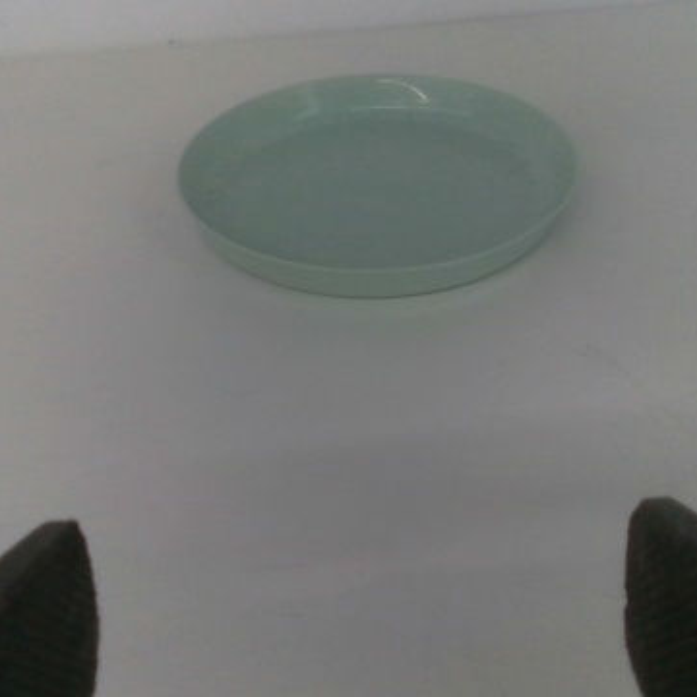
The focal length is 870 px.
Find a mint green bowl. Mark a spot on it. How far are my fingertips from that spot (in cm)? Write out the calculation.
Where the fingertips would meet: at (376, 563), depth: about 11.9 cm
Mint green bowl: at (378, 179), depth: about 43.5 cm
Forward = object depth - fingertip depth = 43.5 - 11.9 = 31.6 cm
Right of the fingertips: about 1.1 cm
Down from the fingertips: about -11.5 cm
Distance = sqrt(forward^2 + right^2 + down^2) = sqrt(31.6^2 + 1.1^2 + (-11.5)^2) = 33.6 cm
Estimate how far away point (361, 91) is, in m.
0.487
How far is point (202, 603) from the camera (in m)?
0.255
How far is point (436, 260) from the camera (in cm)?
37.8
